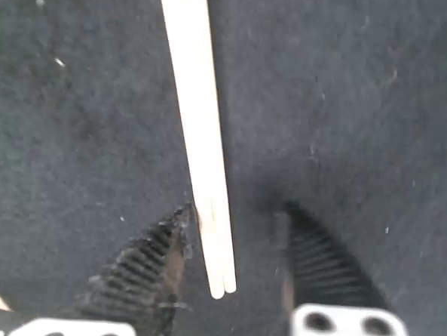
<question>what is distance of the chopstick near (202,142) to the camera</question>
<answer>11.1 centimeters.</answer>
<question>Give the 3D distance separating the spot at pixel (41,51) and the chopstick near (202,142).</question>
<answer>5.4 centimeters.</answer>
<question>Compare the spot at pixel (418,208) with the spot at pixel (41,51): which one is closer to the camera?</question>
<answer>The spot at pixel (41,51).</answer>
